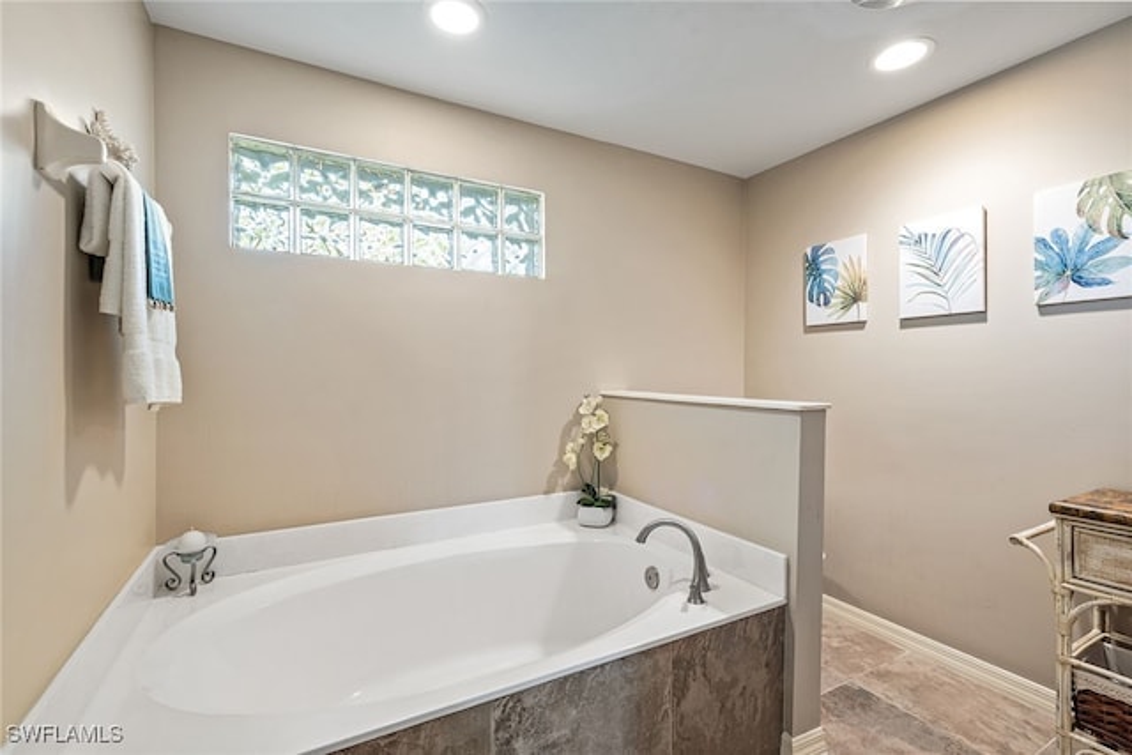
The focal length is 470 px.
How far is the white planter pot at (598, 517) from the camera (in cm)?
231.6
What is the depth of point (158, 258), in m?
1.236
